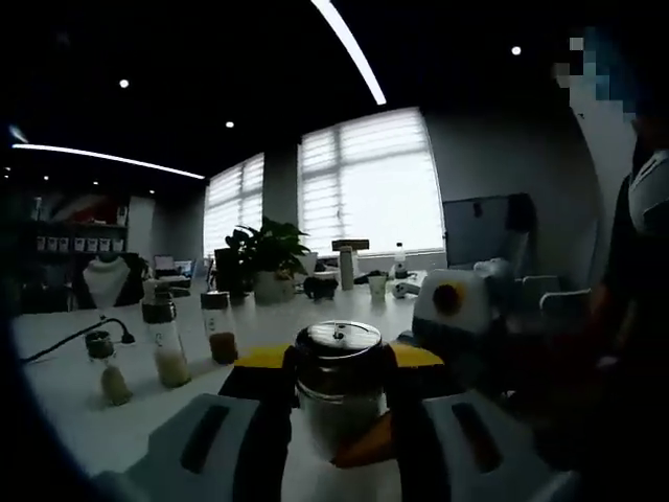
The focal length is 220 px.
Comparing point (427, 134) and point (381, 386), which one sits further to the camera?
point (427, 134)

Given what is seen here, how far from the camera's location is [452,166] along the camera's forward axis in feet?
6.446

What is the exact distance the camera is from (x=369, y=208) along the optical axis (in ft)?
7.944

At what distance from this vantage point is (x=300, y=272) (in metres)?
1.127

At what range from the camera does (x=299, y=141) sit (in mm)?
2823

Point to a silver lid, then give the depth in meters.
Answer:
[338, 340], 0.105 meters

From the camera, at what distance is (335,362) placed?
0.088 metres

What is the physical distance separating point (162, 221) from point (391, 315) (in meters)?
5.424

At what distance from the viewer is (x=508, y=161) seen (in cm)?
165.6

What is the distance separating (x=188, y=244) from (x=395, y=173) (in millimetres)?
4239

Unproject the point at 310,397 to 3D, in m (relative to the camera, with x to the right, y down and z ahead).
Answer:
(-0.016, 0.075, 0.092)

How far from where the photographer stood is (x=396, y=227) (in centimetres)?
229.3

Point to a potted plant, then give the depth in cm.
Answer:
(267, 256), 91.4 cm

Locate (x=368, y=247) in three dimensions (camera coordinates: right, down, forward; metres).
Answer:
(0.232, -0.023, 1.926)

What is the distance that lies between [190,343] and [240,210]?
3324mm

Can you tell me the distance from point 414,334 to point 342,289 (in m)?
0.948

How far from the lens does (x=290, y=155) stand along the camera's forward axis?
2.863m

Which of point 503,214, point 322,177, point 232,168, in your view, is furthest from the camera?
point 232,168

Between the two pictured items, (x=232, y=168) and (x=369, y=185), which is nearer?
(x=369, y=185)
